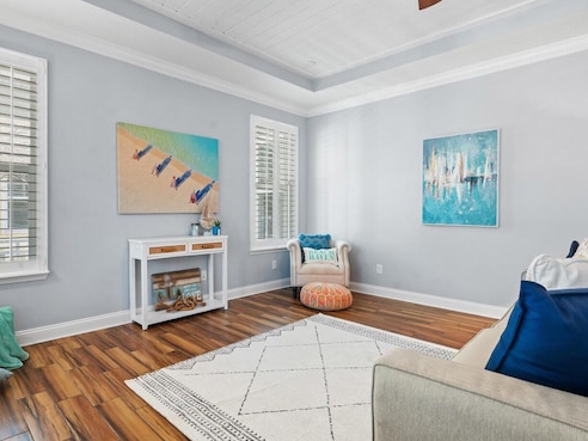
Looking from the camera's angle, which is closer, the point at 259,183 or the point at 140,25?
the point at 140,25

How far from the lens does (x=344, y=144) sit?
5110 mm

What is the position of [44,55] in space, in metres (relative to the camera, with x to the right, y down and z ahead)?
(-2.09, -1.39, 2.82)

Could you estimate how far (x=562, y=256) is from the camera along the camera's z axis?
3.58m

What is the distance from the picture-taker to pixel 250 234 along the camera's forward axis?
468cm

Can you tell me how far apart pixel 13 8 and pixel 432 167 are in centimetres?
425

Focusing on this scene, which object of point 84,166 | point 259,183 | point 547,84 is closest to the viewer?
point 84,166

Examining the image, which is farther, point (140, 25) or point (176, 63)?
point (176, 63)

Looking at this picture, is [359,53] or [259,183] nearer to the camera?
[359,53]

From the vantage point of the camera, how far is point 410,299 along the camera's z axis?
451 cm

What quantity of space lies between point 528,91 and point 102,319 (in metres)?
4.69

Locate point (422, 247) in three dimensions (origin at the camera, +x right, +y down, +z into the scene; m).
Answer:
(1.51, 0.33, 4.43)

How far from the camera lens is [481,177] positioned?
4.01 meters

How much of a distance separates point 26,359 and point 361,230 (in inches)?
154

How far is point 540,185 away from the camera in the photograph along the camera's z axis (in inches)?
146

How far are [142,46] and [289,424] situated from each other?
11.0 feet

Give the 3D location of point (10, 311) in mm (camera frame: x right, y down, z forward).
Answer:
(-2175, 695, 2537)

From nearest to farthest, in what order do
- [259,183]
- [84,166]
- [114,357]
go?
[114,357], [84,166], [259,183]

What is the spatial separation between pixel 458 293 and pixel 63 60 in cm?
458

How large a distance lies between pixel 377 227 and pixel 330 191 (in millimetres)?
892

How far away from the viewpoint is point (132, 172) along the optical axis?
11.2 ft

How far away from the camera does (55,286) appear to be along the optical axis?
2.92m

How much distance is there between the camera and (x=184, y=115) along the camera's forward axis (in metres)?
3.87
